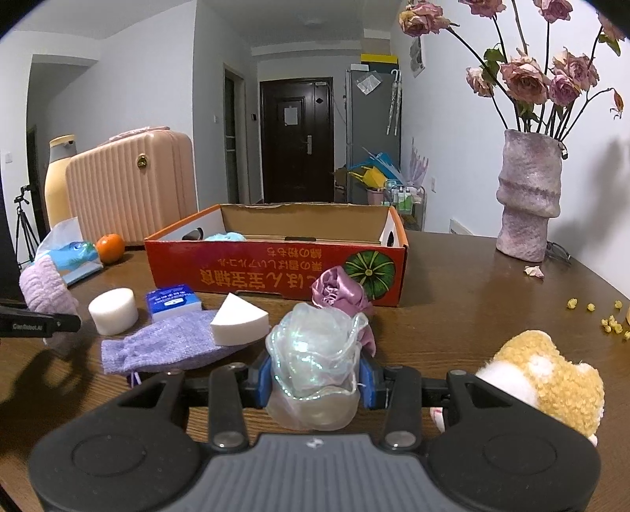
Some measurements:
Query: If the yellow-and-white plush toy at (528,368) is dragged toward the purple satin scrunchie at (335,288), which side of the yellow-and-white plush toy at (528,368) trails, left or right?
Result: right
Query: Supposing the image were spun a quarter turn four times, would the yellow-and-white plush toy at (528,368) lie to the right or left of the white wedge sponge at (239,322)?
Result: right
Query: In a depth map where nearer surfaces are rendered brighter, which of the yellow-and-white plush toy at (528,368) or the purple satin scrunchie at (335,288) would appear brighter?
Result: the yellow-and-white plush toy
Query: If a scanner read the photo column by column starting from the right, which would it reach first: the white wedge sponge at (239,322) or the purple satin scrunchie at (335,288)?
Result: the purple satin scrunchie
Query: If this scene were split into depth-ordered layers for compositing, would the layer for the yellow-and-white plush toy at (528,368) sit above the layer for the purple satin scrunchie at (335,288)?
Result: yes
